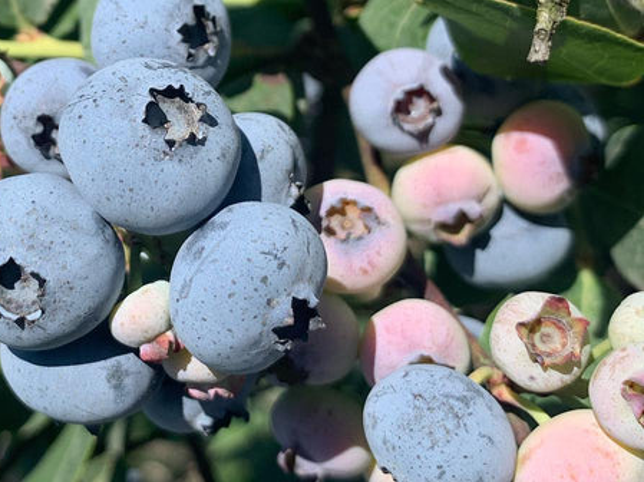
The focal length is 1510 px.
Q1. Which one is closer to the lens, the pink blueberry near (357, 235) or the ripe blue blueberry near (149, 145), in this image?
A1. The nearer one is the ripe blue blueberry.

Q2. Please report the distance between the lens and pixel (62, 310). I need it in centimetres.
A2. Estimated at 13.9 centimetres.

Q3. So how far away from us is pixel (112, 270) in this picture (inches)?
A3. The depth is 5.6 inches.

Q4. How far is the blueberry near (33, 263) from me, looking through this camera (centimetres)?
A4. That's 13.8 centimetres.

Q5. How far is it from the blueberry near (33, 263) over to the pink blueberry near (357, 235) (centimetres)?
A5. I'd say 3.7 centimetres.

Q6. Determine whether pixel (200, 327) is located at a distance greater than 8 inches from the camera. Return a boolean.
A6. false

